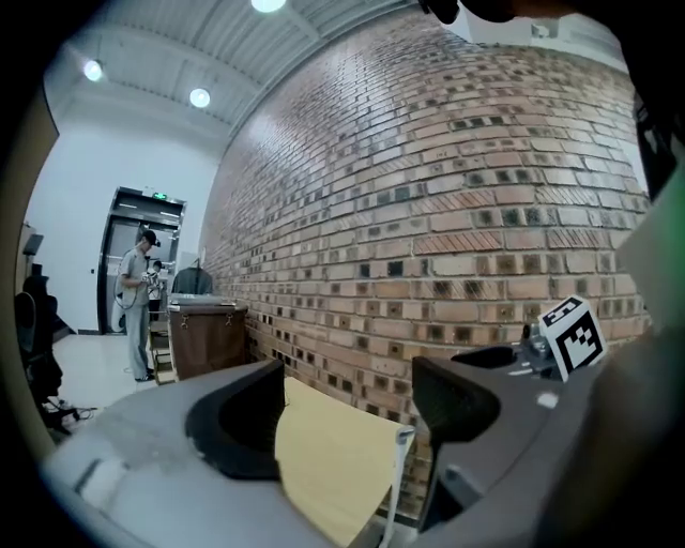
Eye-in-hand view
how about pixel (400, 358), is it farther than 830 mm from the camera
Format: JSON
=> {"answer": false}
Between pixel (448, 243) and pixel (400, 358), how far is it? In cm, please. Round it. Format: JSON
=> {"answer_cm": 35}
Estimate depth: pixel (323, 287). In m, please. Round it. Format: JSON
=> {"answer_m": 0.62}
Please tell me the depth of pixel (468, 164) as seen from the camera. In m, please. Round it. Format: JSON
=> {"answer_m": 0.35}
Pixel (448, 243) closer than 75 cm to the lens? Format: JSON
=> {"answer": true}
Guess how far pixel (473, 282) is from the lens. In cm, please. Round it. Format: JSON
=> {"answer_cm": 34}
